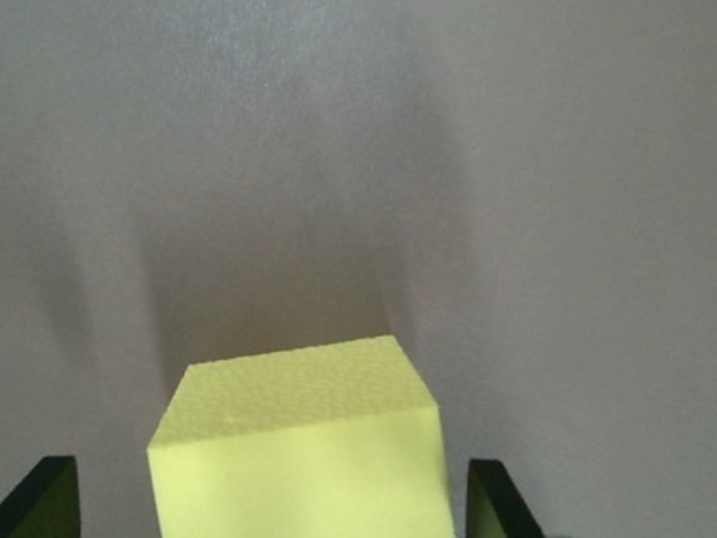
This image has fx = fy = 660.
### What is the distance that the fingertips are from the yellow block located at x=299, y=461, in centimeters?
3.4 centimeters

